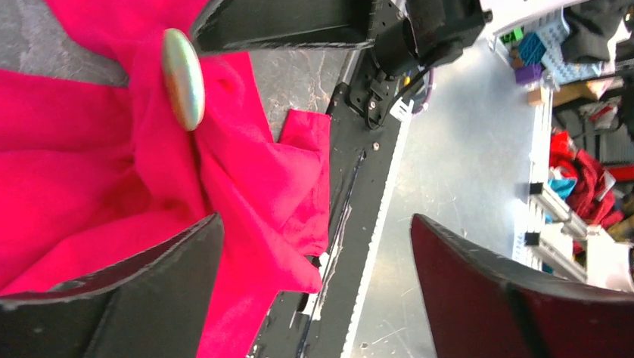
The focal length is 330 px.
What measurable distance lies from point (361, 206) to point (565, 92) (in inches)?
124.25

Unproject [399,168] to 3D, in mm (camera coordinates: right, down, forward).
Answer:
(116, -15, 460)

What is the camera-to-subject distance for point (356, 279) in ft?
1.28

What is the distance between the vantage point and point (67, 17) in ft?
0.85

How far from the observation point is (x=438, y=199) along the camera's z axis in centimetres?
50.0

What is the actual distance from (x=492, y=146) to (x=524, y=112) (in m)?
0.19

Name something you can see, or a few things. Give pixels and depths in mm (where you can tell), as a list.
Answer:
- brooch (184, 77)
- red shirt (86, 187): 250 mm

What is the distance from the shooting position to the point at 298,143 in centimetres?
35.7

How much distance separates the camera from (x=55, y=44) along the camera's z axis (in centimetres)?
25.5

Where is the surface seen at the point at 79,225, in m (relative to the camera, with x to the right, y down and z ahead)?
(-0.178, 0.035, 0.245)

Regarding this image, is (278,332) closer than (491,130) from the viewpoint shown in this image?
Yes

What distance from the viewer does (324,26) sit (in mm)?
156

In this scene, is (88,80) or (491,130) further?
(491,130)

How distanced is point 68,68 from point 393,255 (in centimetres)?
39.2

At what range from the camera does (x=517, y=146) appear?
678mm

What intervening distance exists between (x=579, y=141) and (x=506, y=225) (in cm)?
361.7

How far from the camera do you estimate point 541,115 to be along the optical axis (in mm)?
774

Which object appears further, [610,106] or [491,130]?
[610,106]
